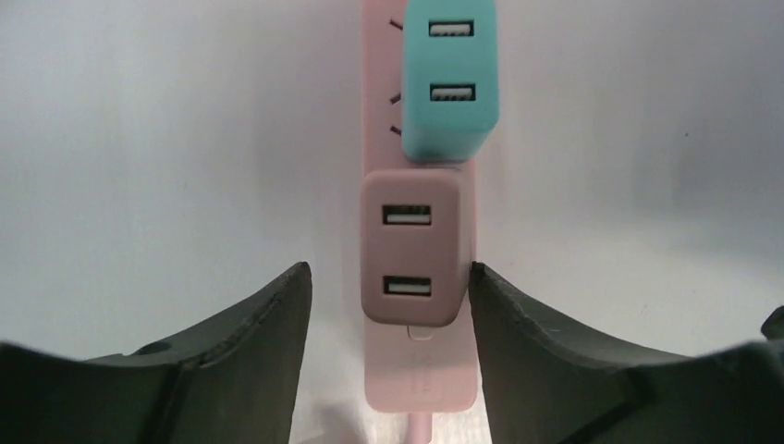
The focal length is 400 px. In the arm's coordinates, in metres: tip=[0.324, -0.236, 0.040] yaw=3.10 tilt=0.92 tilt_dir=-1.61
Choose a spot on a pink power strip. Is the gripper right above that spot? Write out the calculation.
Pink power strip: pixel (420, 358)
Where the gripper would land: (389, 271)
Gap right in the image ≈ 0.012 m
Gap up in the image ≈ -0.035 m
Image right, in the arm's axes = (cos(yaw), sin(yaw)) = (cos(3.10), sin(3.10)) = (-0.999, 0.042)
Image up, in the arm's axes = (-sin(yaw), cos(yaw)) = (-0.042, -0.999)
Move = gap right × image right + gap up × image up = 0.012 × (-0.999, 0.042) + (-0.035) × (-0.042, -0.999) = (-0.011, 0.035) m
Goal = tip + move = (0.324, -0.236) + (-0.011, 0.035) = (0.313, -0.201) m
Distance to move = √((-0.011)² + 0.035²) = 0.037 m
Lined up (within 0.02 m)? 0.037 ≥ 0.02, so no
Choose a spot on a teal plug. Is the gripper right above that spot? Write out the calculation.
Teal plug: pixel (450, 46)
Where the gripper would land: (389, 271)
Gap right in the image ≈ 0.017 m
Gap up in the image ≈ 0.064 m
Image right, in the arm's axes = (cos(yaw), sin(yaw)) = (cos(3.10), sin(3.10)) = (-0.999, 0.042)
Image up, in the arm's axes = (-sin(yaw), cos(yaw)) = (-0.042, -0.999)
Move = gap right × image right + gap up × image up = 0.017 × (-0.999, 0.042) + 0.064 × (-0.042, -0.999) = (-0.020, -0.063) m
Goal = tip + move = (0.324, -0.236) + (-0.020, -0.063) = (0.304, -0.299) m
Distance to move = √((-0.020)² + (-0.063)²) = 0.066 m
Lined up (within 0.02 m)? 0.066 ≥ 0.02, so no
